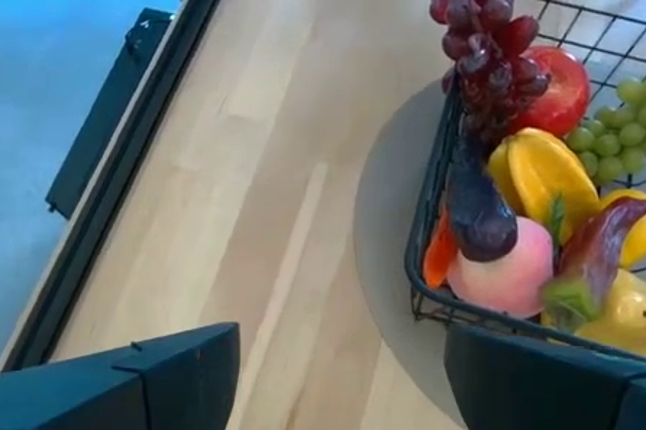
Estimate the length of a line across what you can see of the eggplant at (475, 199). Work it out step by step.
Real size ≈ 3.3 cm
Edge pixels: (450, 211), (497, 189)
Apparent size = sqrt((497 - 450)^2 + (211 - 189)^2) = 52 px
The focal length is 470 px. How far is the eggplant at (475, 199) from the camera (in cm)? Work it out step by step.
Distance from the camera = focal length * real size / apparent size = 470 * 3.3 / 52 = 29.8 cm
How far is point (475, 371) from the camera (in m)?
0.10
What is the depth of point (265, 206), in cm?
40.7
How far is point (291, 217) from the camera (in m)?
0.40
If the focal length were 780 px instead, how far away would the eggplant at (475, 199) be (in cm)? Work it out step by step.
Distance from the camera = focal length * real size / apparent size = 780 * 3.3 / 52 = 49.5 cm
